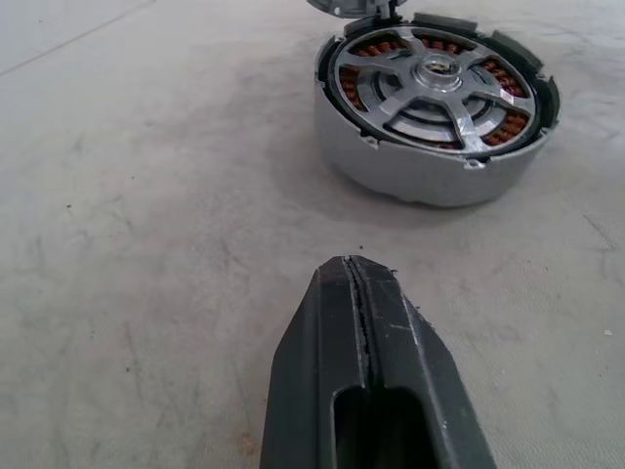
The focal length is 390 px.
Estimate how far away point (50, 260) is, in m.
0.13
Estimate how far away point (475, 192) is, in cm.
12.9
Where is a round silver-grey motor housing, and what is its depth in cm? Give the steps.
Pixel: (435, 109)
Edge pixels: (316, 90), (552, 130)
Apparent size = sqrt((552 - 316)**2 + (130 - 90)**2) = 239 px
Actual size ~ 8.4 cm
Depth = focal length * actual size / apparent size = 390 * 8.4 / 239 = 13.7 cm
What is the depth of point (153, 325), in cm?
11.1
